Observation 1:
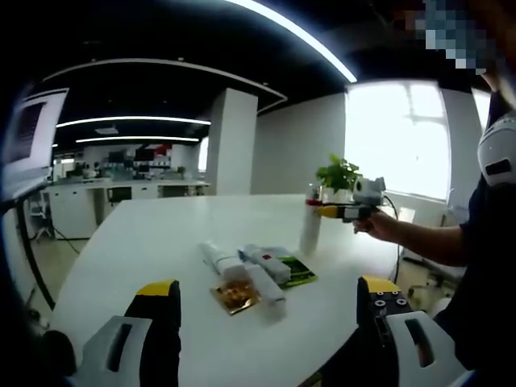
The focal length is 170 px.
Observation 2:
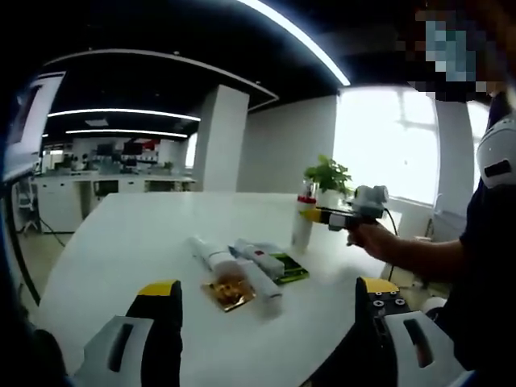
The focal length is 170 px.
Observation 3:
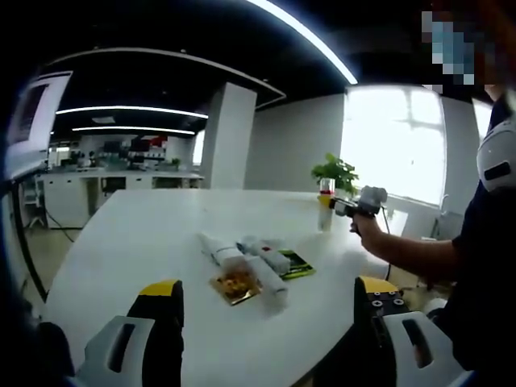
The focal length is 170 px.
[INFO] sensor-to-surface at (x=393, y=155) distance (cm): 185.8
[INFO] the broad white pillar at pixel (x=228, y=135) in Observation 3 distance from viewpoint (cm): 306.1
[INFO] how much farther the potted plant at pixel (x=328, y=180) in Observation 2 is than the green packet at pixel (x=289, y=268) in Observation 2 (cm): 82.7
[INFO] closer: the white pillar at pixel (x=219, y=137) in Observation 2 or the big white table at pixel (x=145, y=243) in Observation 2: big white table
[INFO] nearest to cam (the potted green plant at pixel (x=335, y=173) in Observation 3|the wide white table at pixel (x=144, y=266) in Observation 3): wide white table
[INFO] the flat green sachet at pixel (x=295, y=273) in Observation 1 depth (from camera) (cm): 29.4
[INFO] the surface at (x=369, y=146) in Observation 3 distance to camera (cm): 213.1
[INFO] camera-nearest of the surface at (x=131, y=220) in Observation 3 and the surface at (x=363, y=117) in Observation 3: surface at (x=131, y=220) in Observation 3
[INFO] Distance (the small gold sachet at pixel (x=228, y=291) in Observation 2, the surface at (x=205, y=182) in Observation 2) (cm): 309.0
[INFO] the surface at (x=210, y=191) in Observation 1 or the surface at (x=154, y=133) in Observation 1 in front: surface at (x=210, y=191) in Observation 1
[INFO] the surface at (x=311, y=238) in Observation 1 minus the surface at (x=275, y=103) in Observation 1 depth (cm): -300.8
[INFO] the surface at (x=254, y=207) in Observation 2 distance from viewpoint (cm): 83.4
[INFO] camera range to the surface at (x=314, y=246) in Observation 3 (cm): 42.3
